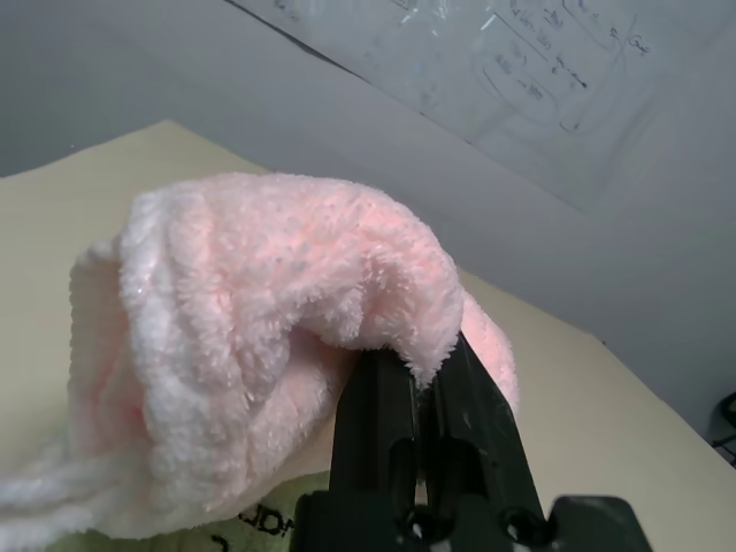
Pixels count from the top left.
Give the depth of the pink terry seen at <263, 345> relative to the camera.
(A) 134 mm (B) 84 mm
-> B
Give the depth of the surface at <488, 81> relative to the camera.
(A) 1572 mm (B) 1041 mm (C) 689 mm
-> B
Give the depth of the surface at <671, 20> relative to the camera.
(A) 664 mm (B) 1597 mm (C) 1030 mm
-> C
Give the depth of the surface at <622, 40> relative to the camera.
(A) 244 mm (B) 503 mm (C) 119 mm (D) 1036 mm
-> D
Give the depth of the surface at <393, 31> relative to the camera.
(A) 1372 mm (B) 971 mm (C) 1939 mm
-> B
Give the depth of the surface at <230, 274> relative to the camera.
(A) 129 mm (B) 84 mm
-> B
